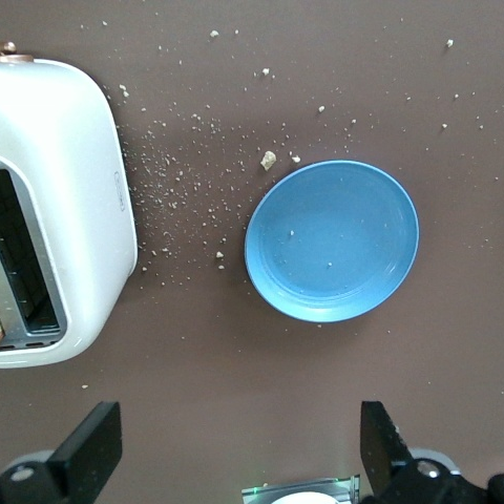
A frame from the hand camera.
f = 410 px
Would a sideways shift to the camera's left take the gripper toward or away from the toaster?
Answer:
toward
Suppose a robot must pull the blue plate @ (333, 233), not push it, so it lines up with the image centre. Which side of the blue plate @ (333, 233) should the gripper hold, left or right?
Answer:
left
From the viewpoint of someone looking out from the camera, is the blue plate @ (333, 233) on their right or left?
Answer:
right
